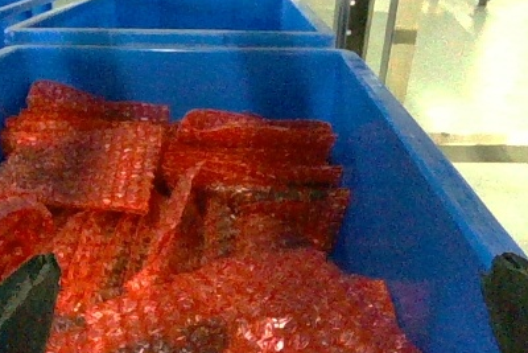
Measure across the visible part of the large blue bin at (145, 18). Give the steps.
Real size ≈ 34.6 cm
Opposite edges: (39, 17), (320, 20)
Size in pixels = √((320 - 39)² + (20 - 17)²) = 281 px
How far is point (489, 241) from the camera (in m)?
0.204
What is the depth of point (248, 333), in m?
0.249
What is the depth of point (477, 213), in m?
0.225
